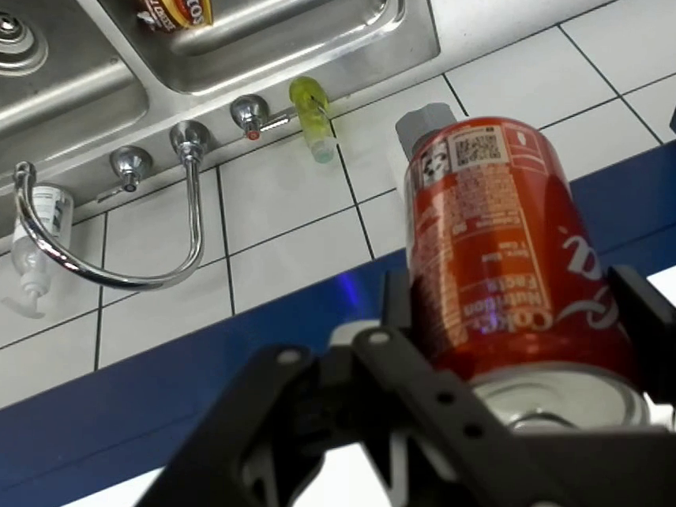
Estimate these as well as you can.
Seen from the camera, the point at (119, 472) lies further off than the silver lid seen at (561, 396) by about 181 millimeters.
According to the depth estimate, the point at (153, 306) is 807 millimeters from the camera.
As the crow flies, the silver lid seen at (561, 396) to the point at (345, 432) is 48 millimeters.
